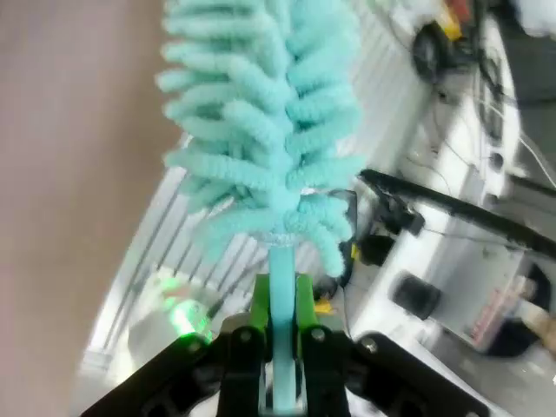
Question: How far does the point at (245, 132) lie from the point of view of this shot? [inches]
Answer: The point at (245, 132) sits about 3.6 inches away.

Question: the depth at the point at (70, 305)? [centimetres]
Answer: I'd estimate 24.9 centimetres.

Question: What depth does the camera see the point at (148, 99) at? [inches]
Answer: About 9.7 inches from the camera.

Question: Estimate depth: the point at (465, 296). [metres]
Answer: It's 0.719 metres away.

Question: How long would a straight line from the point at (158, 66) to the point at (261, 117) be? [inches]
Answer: approx 8.4 inches

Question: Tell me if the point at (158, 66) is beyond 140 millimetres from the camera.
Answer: yes

